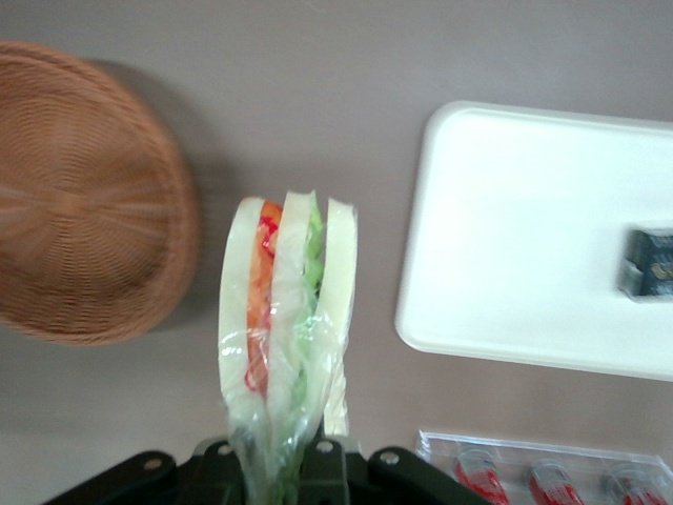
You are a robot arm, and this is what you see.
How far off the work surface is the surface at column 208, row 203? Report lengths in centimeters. 0.0 centimeters
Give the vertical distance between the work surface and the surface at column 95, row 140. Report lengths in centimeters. 1.7 centimeters
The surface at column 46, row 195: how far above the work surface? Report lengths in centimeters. 1.6 centimeters
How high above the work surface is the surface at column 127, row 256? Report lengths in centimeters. 1.5 centimeters
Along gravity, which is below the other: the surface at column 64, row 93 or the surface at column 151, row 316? the surface at column 64, row 93
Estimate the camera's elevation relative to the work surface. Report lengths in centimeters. 42.2 centimeters
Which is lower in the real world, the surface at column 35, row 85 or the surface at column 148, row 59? the surface at column 148, row 59
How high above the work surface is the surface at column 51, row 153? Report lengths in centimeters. 1.7 centimeters
